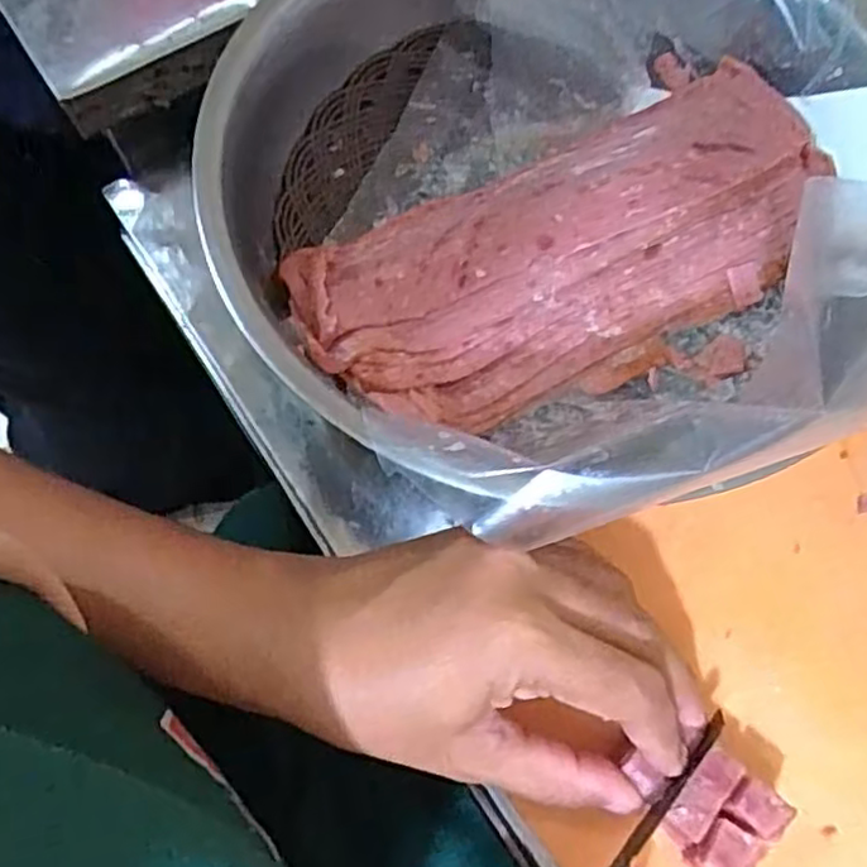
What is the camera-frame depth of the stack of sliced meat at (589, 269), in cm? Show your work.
Opposite edges: (327, 374), (812, 135)
True size across the view ≈ 22.3 cm
Size in the image = sqrt((812 - 327)^2 + (374 - 135)^2) = 541 px
Focal length ≈ 810 px
Depth = focal length * true size / size in the image = 810 * 22.3 / 541 = 33.4 cm
